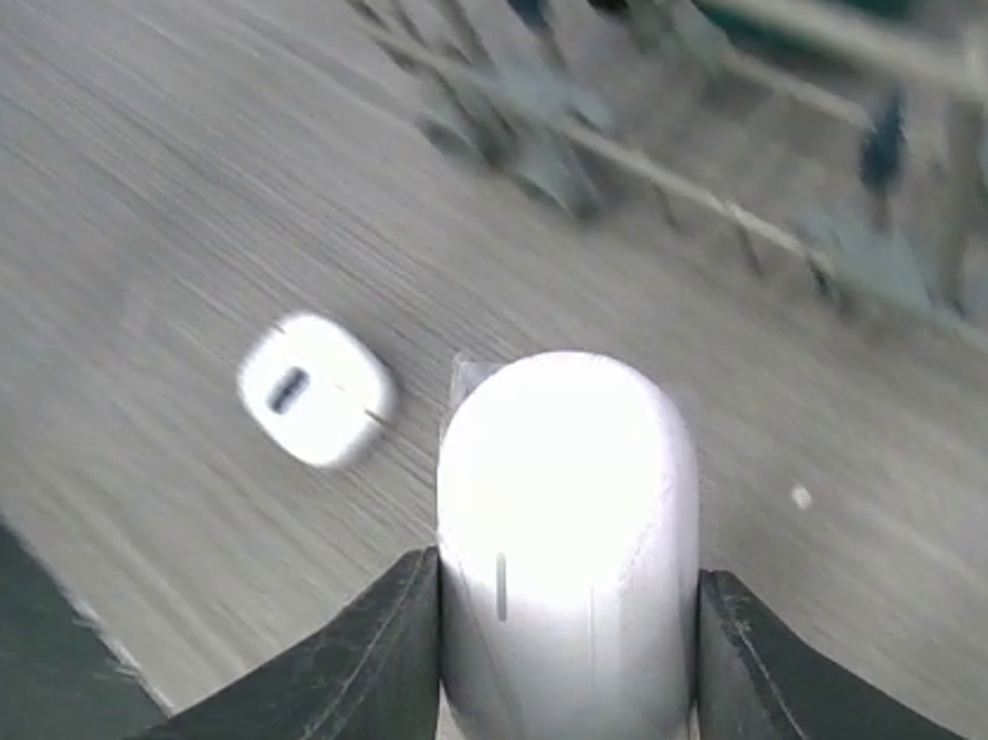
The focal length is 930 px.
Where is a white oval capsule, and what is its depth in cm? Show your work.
Position in the image: (566, 469)
Endpoints: (443, 573), (696, 573)
Span in the image = 696 - 443 = 253 px
Actual span ≈ 3.7 cm
Depth = focal length * actual span / span in the image = 930 * 3.7 / 253 = 13.6 cm
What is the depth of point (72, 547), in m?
0.355
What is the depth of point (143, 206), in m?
0.392
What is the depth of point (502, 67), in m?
0.255
